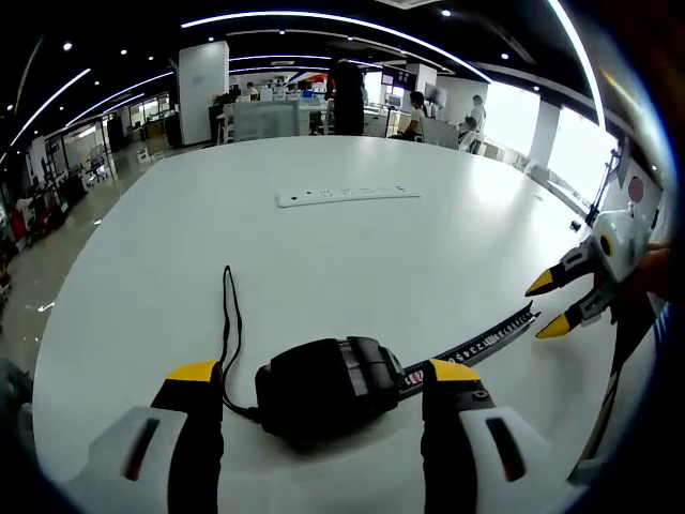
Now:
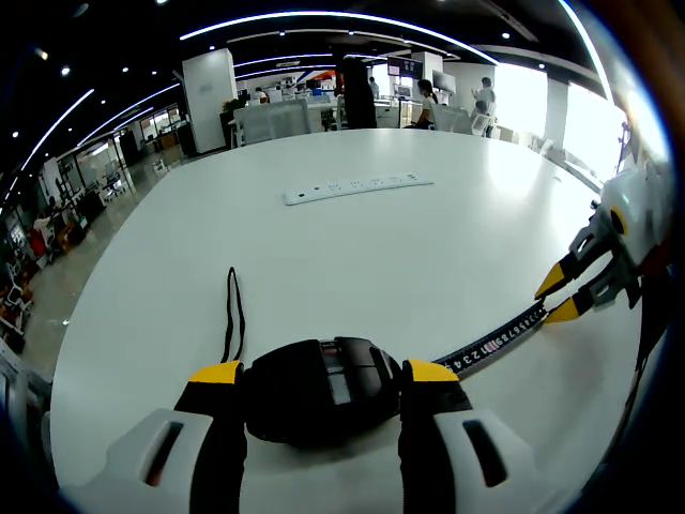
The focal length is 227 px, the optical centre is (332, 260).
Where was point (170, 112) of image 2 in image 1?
[160, 101]
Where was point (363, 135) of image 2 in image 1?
[353, 142]
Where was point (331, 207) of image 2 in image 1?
[323, 212]
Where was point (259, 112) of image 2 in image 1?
[249, 109]
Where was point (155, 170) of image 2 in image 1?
[139, 159]
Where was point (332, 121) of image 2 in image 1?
[319, 124]
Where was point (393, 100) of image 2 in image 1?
[382, 108]
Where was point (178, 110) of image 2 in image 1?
[168, 99]
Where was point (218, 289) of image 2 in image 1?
[213, 287]
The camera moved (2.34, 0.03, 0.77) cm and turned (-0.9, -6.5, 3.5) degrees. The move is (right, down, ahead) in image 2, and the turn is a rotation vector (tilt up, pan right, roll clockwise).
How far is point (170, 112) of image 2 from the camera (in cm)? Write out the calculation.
In image 1: (160, 101)
Lens distortion: too large to triangulate
Depth ~ 363.2 cm
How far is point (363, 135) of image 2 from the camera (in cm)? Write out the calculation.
In image 1: (353, 142)
Lens distortion: too large to triangulate
Depth ~ 75.7 cm
